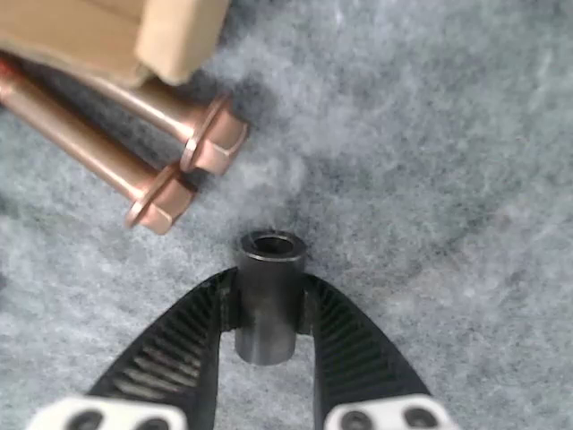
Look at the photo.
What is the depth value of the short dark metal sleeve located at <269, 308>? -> Roughly 108 mm from the viewpoint.
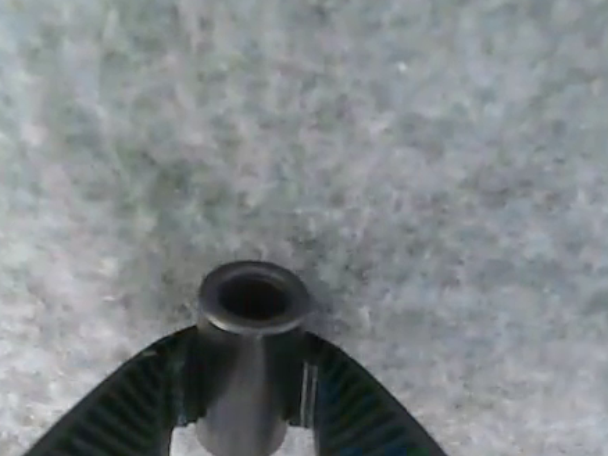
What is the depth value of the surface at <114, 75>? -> Roughly 103 mm from the viewpoint.
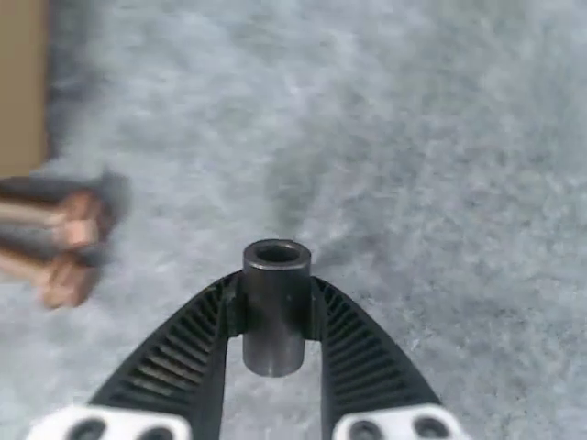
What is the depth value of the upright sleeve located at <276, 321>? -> Roughly 111 mm from the viewpoint.
